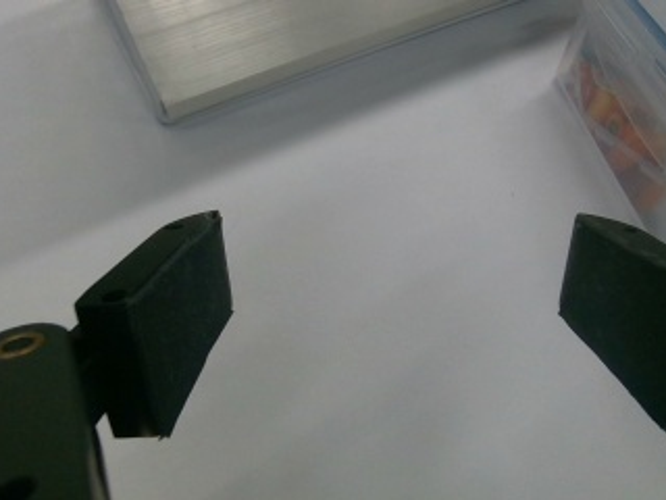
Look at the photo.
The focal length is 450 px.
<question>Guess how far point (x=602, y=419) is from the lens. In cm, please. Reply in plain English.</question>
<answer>Around 16.2 cm.</answer>
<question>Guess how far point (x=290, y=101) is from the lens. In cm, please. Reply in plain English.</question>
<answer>Around 26.0 cm.</answer>
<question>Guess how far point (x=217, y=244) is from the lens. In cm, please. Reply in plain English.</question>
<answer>Around 10.1 cm.</answer>
